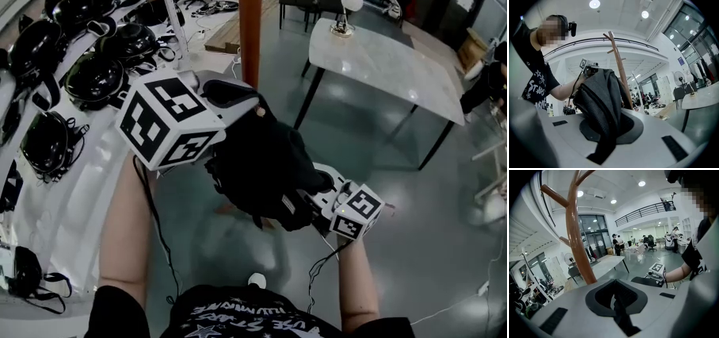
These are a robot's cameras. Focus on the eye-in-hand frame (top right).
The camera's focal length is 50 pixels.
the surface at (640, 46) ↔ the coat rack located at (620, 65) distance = 2.3 meters.
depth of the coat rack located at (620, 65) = 0.3 meters.
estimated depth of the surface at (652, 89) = 4.0 meters.
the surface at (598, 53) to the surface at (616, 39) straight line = 1.5 meters.
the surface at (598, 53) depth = 1.4 meters.
